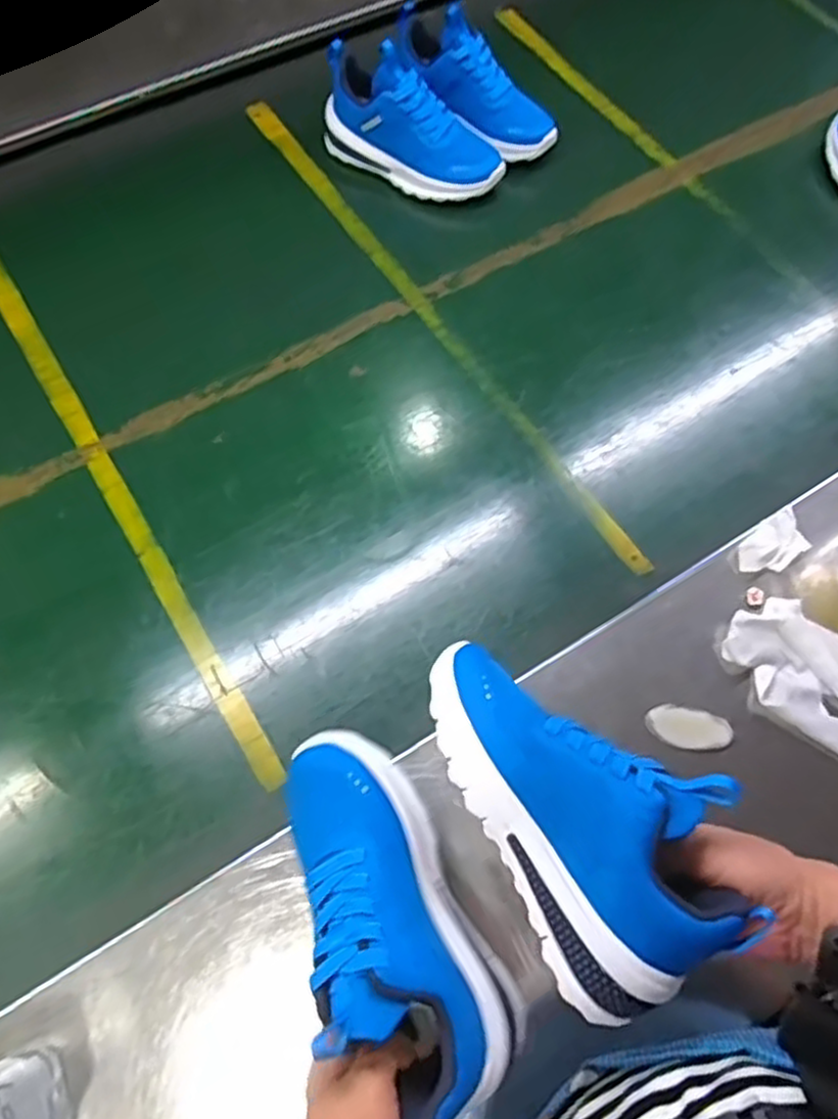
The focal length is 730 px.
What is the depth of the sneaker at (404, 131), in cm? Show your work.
Opposite edges: (335, 40), (484, 195)
Actual size parallel to the image plane ~ 22.0 cm
Size in pixels = sqrt((484 - 335)**2 + (195 - 40)**2) = 215 px
Depth = focal length * actual size / size in pixels = 730 * 22.0 / 215 = 74.7 cm
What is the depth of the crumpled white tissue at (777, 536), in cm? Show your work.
Opposite edges: (736, 570), (799, 529)
Actual size parallel to the image plane ~ 6.1 cm
Size in pixels = sqrt((799 - 736)**2 + (570 - 529)**2) = 75 px
Depth = focal length * actual size / size in pixels = 730 * 6.1 / 75 = 59.4 cm
